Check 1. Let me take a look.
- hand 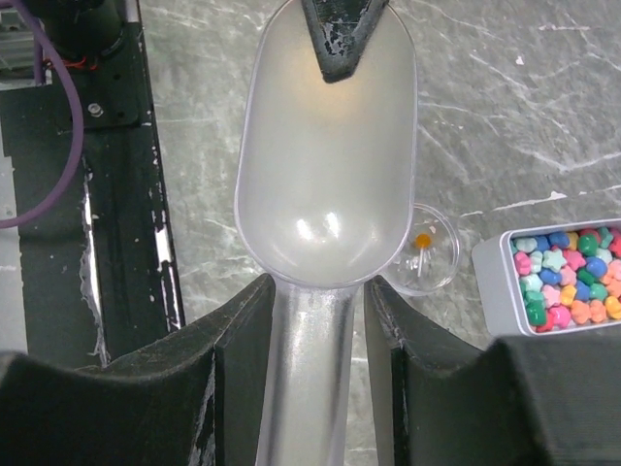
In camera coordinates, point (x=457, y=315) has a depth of 413mm.
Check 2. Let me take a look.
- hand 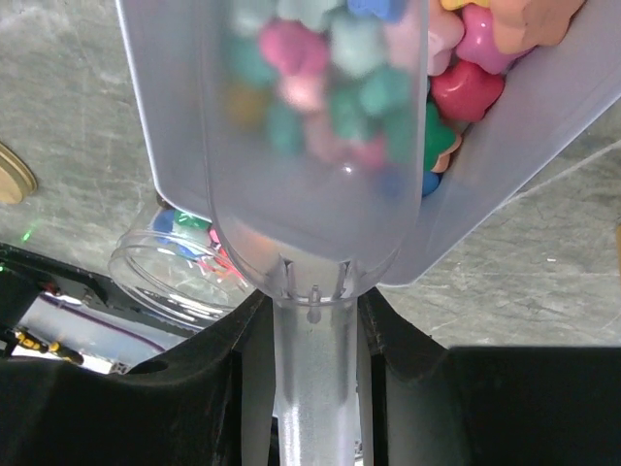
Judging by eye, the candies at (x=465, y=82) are 130mm from the camera.
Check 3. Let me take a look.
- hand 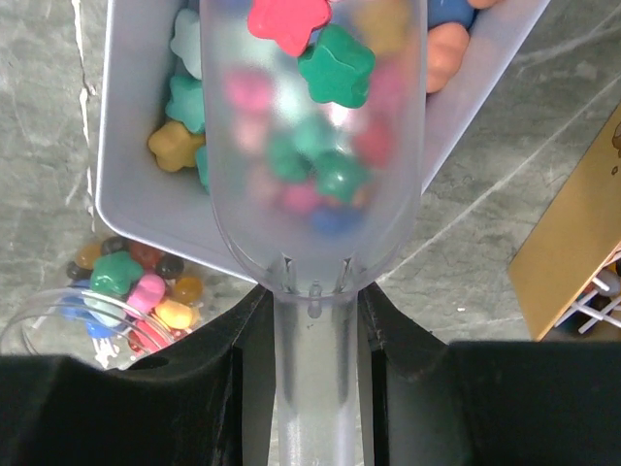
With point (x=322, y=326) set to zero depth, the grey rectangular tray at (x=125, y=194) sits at 40mm.
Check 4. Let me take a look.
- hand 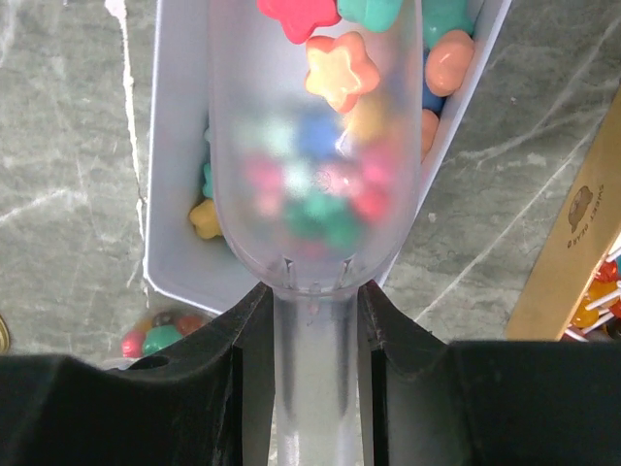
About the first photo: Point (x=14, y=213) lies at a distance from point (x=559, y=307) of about 520mm.
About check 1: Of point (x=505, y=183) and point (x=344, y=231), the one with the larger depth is point (x=505, y=183).
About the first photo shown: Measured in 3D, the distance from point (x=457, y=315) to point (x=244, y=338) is 358mm.
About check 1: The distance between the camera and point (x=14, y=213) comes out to 372mm.
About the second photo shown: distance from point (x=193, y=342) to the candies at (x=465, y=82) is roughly 110mm
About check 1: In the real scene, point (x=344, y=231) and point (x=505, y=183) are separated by 382mm, point to point.
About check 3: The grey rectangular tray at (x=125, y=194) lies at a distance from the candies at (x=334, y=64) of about 97mm.
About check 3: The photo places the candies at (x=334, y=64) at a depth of 100mm.
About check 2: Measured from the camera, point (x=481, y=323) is 290mm away.
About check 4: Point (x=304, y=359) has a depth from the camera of 131mm.
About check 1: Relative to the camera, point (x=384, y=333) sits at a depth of 92mm.
